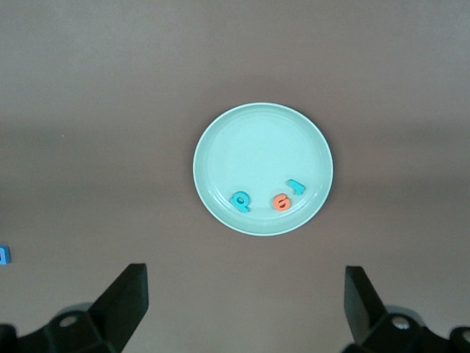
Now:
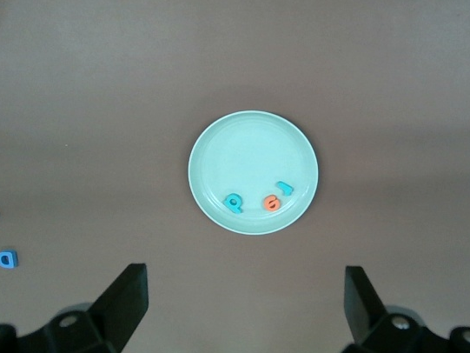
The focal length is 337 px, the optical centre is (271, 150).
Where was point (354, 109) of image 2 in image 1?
[374, 103]
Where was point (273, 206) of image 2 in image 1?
[283, 206]
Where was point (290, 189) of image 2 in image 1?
[302, 187]
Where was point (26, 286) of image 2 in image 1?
[19, 284]
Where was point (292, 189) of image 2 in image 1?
[304, 187]
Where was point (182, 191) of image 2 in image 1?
[186, 188]
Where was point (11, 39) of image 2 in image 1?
[3, 19]
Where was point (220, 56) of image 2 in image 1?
[230, 43]
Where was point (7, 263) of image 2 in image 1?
out of view
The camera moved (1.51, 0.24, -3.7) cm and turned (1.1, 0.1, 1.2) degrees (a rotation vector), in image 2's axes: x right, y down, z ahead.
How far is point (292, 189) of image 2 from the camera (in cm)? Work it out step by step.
Match in image 1: (304, 187)
Lens distortion: small
Without the rotation = (304, 187) rotated by (-1.1, -0.1, -1.2) degrees = (304, 193)
Disparity in x = 304 − 292 = 12 px
Pixels from centre = 304 − 271 = 33 px
Depth = (focal length × move right − pixels from centre × move ahead) ÷ disparity = (337 × 1.51 − 33 × (-3.7)) ÷ 12 = (508.87 − (-122.1)) ÷ 12 = 630.97 ÷ 12 = 52.6 cm
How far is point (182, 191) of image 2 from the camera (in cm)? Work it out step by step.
Match in image 1: (186, 188)
Lens distortion: small
Without the rotation = (186, 188) rotated by (-1.1, -0.1, -1.2) degrees = (186, 196)
Disparity in y = 196 − 191 = 5 px, too small to triangulate
Estimated depth ≈ 54.7 cm
